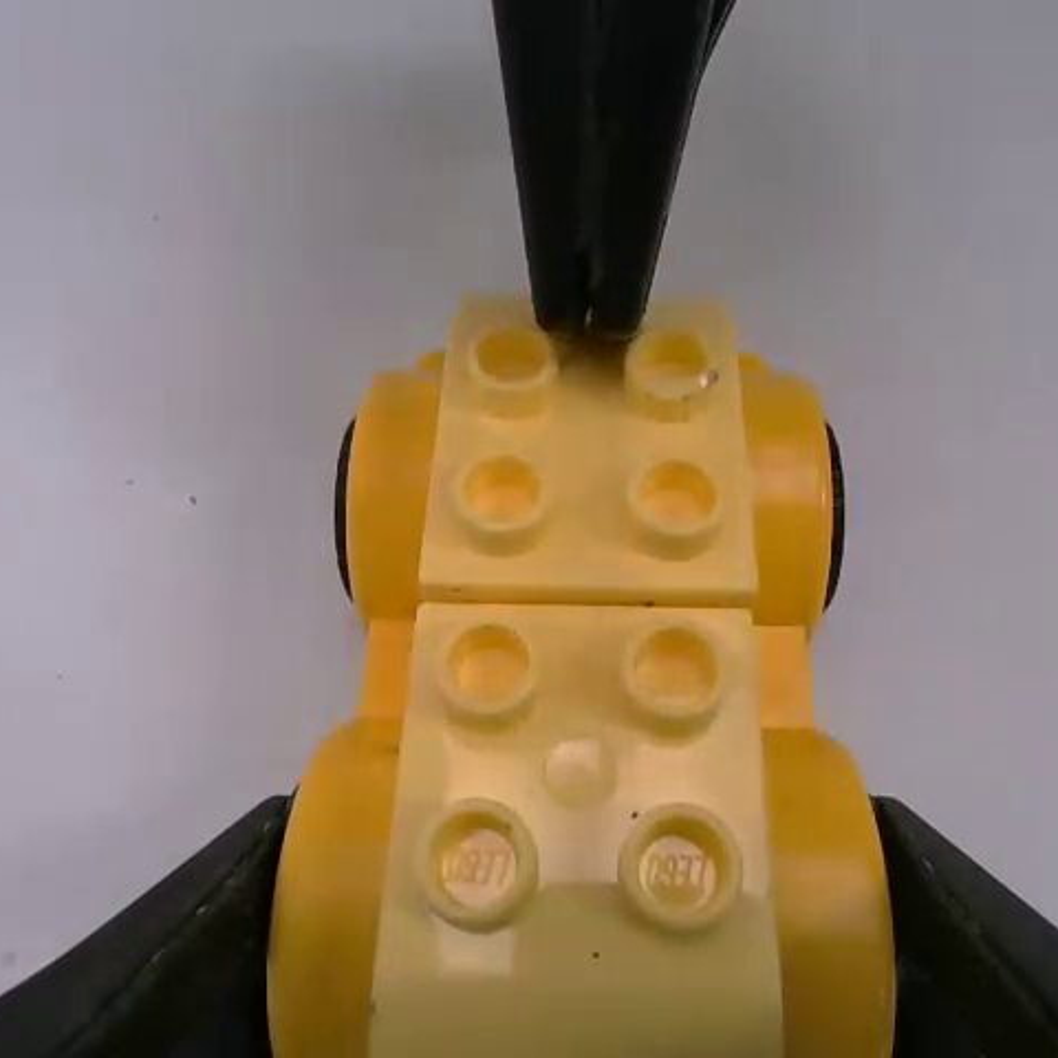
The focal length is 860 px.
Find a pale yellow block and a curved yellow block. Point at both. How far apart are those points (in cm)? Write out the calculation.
Pale yellow block: at (545, 926), depth ≈ 6.9 cm
Curved yellow block: at (829, 871), depth ≈ 7.7 cm
Gap in the image plane ≈ 2.5 cm
Depth gap = 7.7 - 6.9 = 0.8 cm
Distance = sqrt(gap in the image plane^2 + depth gap^2) = sqrt(2.5^2 + 0.8^2) = 2.6 cm
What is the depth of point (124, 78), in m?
0.183
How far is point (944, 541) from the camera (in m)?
0.127
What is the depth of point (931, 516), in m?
0.129
